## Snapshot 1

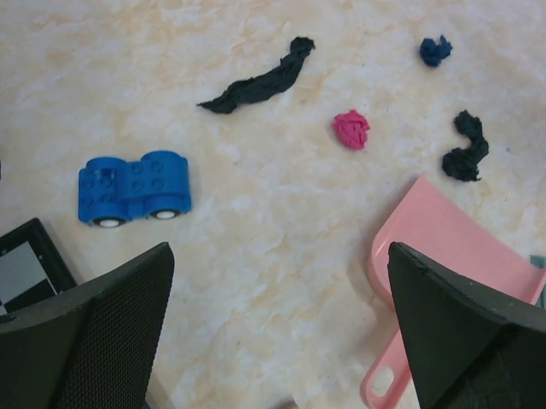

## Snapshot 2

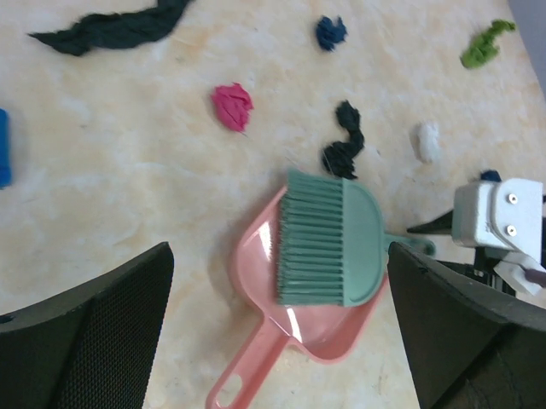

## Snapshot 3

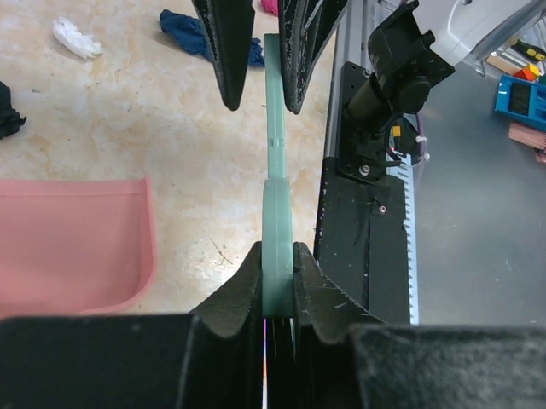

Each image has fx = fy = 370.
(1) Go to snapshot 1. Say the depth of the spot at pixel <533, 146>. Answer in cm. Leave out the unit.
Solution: 38.5
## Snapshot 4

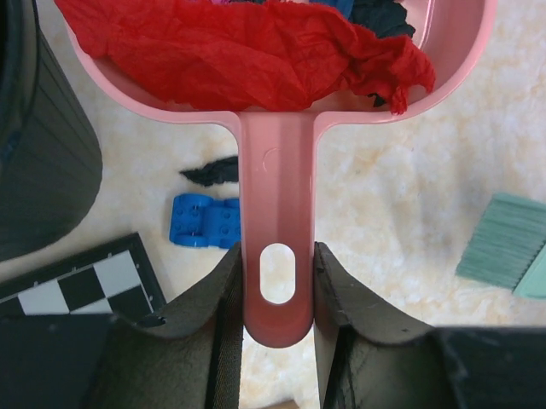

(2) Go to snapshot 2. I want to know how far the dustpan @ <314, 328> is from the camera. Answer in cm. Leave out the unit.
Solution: 33.3
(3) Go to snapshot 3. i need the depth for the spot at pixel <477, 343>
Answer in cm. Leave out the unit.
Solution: 3.2
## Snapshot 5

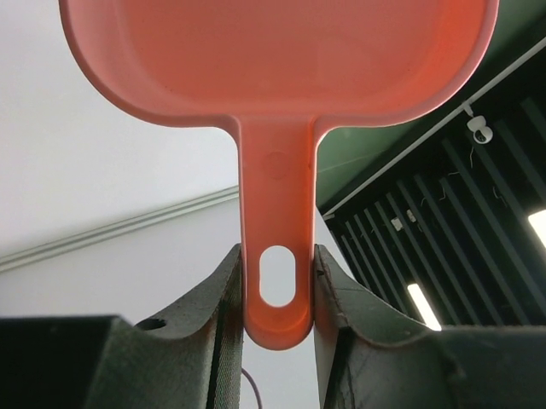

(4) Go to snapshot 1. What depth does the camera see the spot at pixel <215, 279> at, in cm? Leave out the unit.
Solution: 32.0
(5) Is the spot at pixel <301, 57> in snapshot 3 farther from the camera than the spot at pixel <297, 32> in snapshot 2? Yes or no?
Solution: no
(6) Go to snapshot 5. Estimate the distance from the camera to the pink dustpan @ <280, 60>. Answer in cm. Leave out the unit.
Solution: 13.7
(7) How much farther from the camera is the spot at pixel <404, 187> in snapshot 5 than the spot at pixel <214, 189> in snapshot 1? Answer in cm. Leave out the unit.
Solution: 239.5
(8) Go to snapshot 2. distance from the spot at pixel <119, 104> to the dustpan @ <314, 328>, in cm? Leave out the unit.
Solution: 25.2
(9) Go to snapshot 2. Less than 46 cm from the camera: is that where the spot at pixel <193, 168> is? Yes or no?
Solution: yes
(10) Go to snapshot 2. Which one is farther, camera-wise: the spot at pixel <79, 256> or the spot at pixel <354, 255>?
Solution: spot at pixel <354, 255>
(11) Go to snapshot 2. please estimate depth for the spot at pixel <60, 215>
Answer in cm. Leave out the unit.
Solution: 26.3
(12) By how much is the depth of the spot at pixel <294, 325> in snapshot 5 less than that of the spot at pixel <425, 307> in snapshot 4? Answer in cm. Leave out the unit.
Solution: 34.1
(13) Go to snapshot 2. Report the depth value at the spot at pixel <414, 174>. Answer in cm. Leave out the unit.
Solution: 41.8
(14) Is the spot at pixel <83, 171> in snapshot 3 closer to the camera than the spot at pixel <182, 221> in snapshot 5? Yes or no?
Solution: yes
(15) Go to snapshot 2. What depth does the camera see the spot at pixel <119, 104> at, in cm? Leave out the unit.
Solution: 29.4
